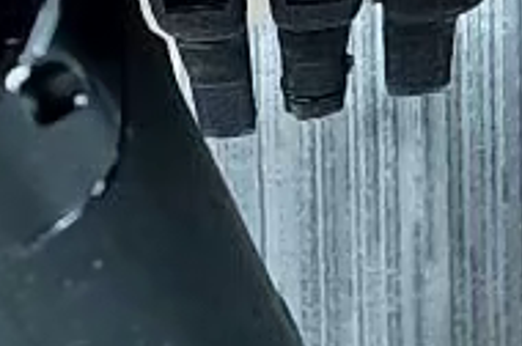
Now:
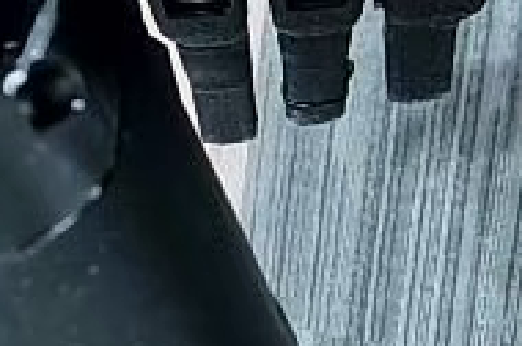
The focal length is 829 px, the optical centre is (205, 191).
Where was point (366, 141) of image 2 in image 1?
[300, 262]
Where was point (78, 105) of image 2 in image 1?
on the gripper
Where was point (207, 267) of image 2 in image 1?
on the gripper
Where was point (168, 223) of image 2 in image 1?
on the gripper
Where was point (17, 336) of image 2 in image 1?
on the gripper
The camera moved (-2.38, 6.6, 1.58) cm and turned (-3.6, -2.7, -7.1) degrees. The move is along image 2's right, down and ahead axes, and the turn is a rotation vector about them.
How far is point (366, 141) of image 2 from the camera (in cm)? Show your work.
In image 1: (300, 262)
Lens distortion: small
Corrected for the turn = (300, 262) rotated by (3.6, 2.7, 7.1) degrees = (333, 224)
Parallax in y = 224 - 141 = 83 px
Pixels from centre = 224 - 191 = 33 px
Depth = (focal length * move down - pixels from centre * move ahead) / parallax = (829 * 6.6 - 33 * 1.58) / 83 = (5471.4 - 52.14) / 83 = 5419.26 / 83 = 65.3 cm
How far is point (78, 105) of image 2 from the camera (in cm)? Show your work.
In image 1: it moves with the camera, so can't triangulate
Depth ~ 6.0 cm
